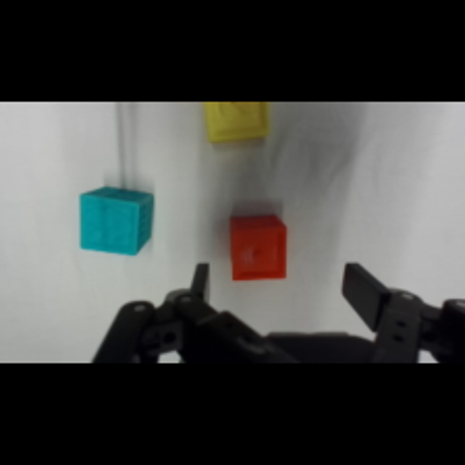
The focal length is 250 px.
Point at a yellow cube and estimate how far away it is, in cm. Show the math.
Pixel: (235, 121)
Opposite edges: (206, 122), (268, 122)
Size in pixels = 268 - 206 = 62 px
Physical size: about 5.4 cm
Depth = focal length * physical size / size in pixels = 250 * 5.4 / 62 = 21.8 cm
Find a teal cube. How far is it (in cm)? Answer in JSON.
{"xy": [115, 221], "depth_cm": 24.3}
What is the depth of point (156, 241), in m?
0.301
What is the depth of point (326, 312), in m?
0.332
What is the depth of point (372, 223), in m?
0.297
